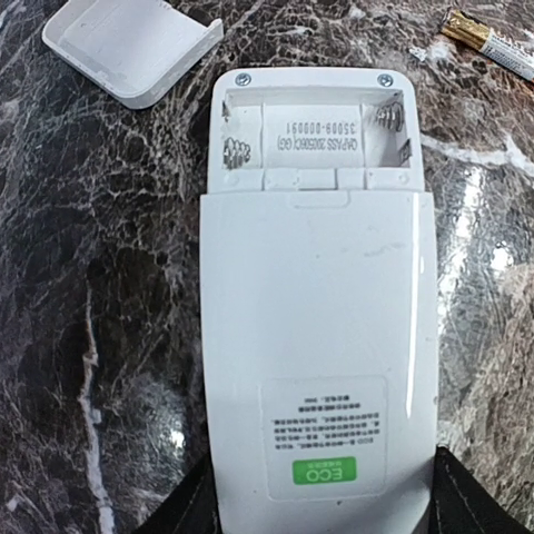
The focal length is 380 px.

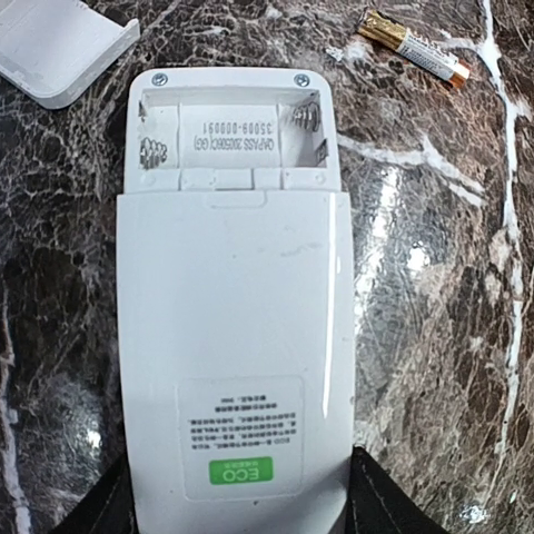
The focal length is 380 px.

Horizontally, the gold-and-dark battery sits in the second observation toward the right.
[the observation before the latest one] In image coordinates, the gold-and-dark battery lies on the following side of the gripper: right.
